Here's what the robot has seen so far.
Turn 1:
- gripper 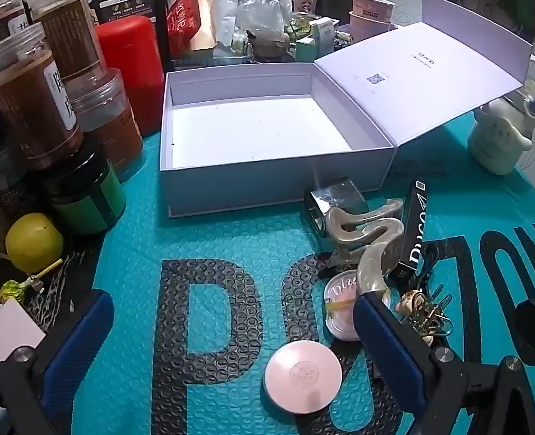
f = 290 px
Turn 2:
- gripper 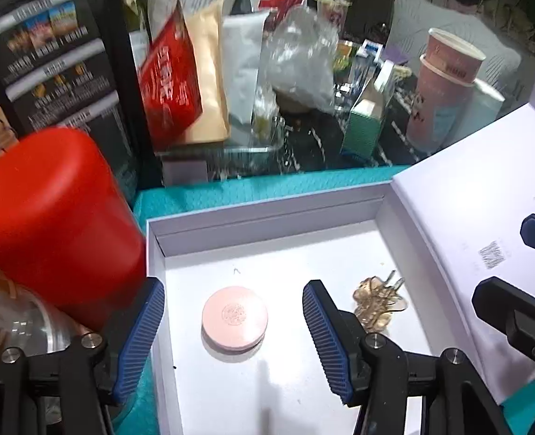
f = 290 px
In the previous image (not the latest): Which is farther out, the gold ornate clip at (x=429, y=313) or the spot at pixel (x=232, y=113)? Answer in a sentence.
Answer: The spot at pixel (x=232, y=113) is the farther one.
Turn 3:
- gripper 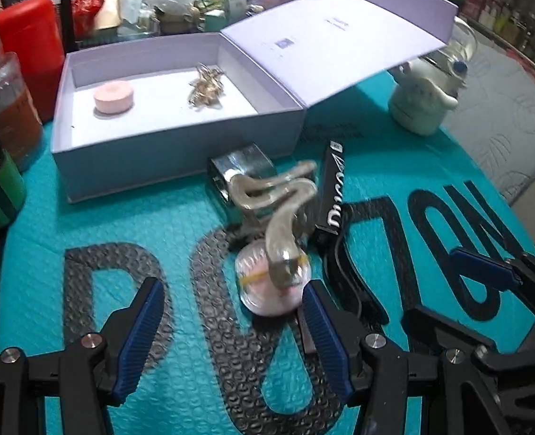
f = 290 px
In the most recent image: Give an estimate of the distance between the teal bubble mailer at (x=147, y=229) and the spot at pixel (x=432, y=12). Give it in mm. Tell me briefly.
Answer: Just about 408 millimeters.
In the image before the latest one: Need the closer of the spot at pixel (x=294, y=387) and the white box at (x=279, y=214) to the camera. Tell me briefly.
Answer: The spot at pixel (x=294, y=387).
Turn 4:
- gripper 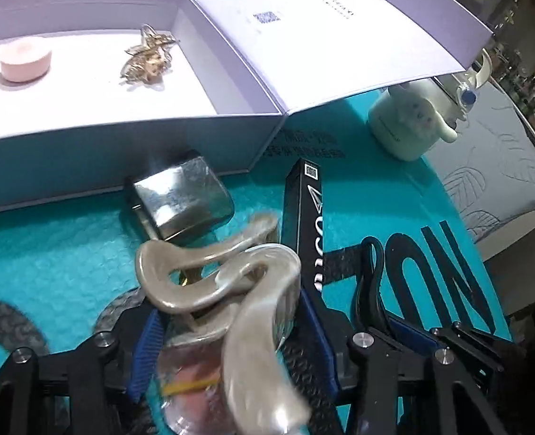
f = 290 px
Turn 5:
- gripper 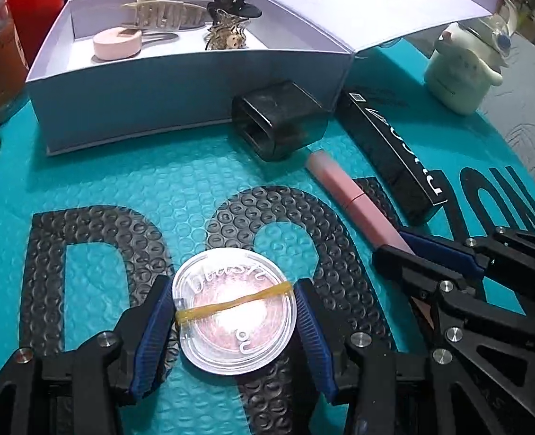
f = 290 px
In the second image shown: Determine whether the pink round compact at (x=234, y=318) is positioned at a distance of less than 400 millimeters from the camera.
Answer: Yes.
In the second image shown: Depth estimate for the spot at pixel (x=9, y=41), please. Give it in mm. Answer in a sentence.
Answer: The camera is 115 millimeters from the spot at pixel (x=9, y=41).
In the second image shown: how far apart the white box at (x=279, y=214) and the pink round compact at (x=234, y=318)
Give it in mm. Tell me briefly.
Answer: Roughly 96 millimeters.
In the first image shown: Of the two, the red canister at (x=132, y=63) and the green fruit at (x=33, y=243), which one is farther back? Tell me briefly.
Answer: Looks like the red canister.
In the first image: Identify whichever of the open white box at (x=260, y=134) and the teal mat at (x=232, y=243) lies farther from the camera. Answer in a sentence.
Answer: The open white box is the more distant one.
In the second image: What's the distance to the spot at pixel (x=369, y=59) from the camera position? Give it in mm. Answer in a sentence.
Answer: The depth is 446 millimeters.
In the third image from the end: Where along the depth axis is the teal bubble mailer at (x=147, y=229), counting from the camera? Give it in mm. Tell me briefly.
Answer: Estimated at 213 millimeters.
